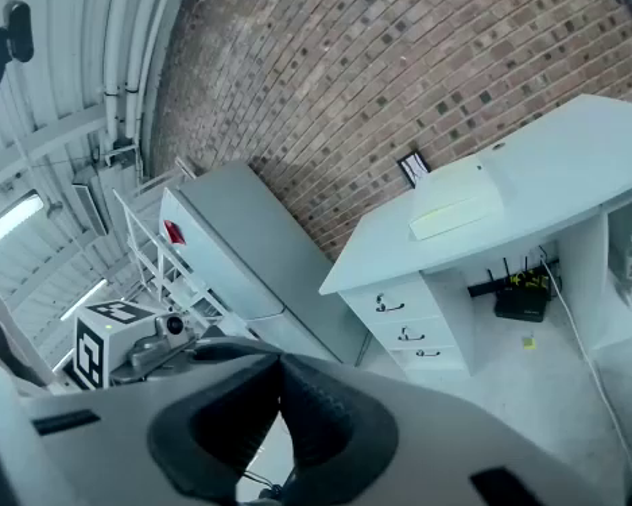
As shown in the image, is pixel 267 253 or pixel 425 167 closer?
pixel 425 167

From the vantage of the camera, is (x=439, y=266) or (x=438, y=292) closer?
(x=439, y=266)

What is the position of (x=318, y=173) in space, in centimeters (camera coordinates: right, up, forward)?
(2.2, 45.3, 112.8)

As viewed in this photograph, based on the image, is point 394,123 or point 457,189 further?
point 394,123

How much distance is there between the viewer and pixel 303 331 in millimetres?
1079

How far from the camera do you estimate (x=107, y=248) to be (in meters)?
2.717

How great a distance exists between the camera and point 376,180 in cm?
101.9

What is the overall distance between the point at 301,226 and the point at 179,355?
131.5 cm

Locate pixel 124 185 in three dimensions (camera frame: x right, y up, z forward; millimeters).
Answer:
(-2164, 806, 1681)

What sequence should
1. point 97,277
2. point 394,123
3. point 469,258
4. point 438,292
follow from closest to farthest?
1. point 469,258
2. point 438,292
3. point 394,123
4. point 97,277

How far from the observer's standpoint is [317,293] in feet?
4.018

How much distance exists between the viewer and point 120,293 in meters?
3.225

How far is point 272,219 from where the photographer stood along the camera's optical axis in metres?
1.189

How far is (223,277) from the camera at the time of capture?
1.066 m

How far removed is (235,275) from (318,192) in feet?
2.244

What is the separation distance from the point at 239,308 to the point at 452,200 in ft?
4.060

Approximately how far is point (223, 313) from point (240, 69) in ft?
5.098

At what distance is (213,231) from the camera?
90.5 cm

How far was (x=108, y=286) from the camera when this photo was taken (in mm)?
3040

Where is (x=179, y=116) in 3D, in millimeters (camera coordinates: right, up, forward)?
(-1031, 1094, 1216)

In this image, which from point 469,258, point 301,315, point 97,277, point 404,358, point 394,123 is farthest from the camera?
point 97,277

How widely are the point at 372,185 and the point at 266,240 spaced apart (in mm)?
642

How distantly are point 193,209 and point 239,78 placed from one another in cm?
81.5
